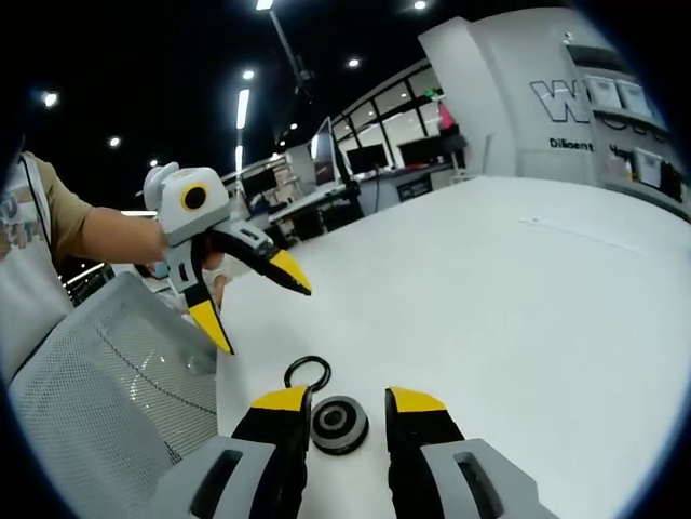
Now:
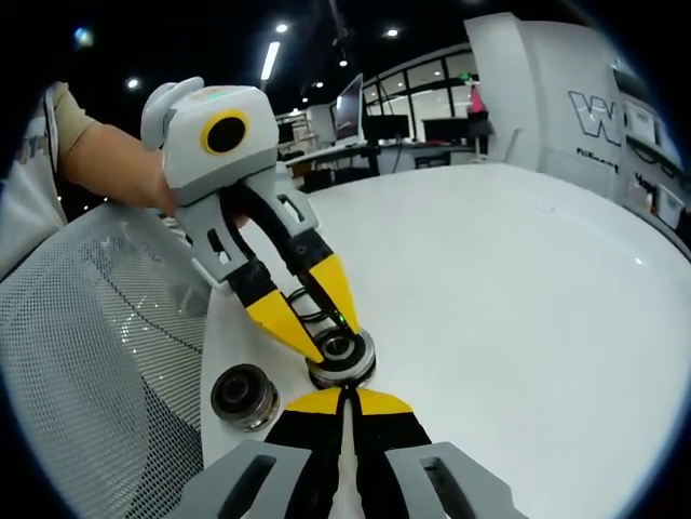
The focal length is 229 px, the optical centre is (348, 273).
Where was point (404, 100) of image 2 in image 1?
[376, 128]
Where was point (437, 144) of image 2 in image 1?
[416, 168]
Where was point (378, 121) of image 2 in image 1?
[356, 155]
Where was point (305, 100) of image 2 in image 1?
[282, 143]
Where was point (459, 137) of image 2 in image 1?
[435, 156]
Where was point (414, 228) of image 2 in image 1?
[399, 274]
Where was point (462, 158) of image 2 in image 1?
[442, 177]
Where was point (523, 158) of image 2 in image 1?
[499, 164]
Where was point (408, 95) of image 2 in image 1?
[380, 123]
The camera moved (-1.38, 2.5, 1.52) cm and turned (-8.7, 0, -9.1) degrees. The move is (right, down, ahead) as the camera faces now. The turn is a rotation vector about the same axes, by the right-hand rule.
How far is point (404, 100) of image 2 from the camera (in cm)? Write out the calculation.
Same point in image 1: (376, 128)
Lens distortion: too large to triangulate
Depth by eye ≈ 293.4 cm
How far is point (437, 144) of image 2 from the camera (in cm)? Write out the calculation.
Same point in image 1: (416, 168)
Lens distortion: too large to triangulate
Depth by eye ≈ 179.2 cm
